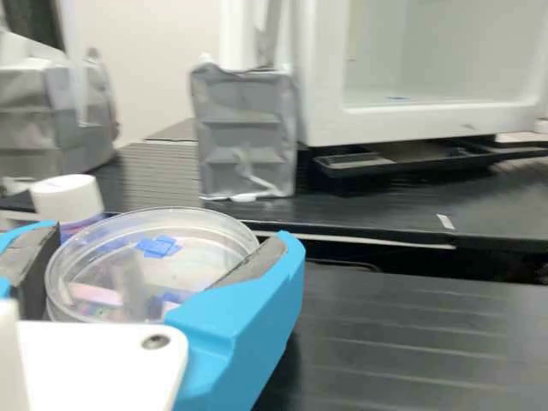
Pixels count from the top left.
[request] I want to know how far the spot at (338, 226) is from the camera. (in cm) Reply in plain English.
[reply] The spot at (338, 226) lies at roughly 28.9 cm from the camera.
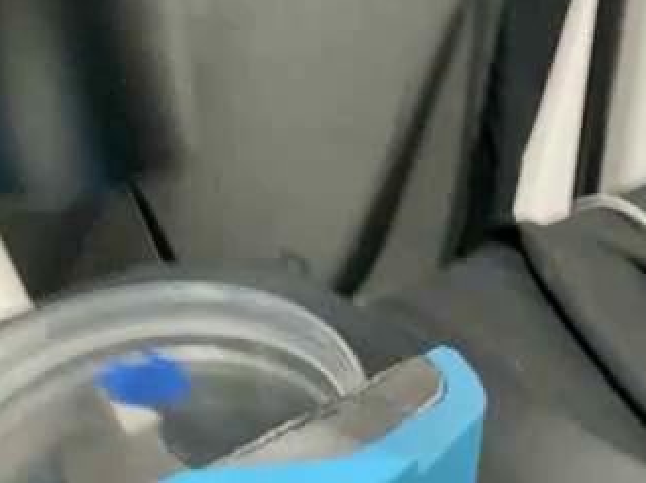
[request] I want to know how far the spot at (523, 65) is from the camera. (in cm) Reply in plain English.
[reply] The spot at (523, 65) lies at roughly 97.3 cm from the camera.
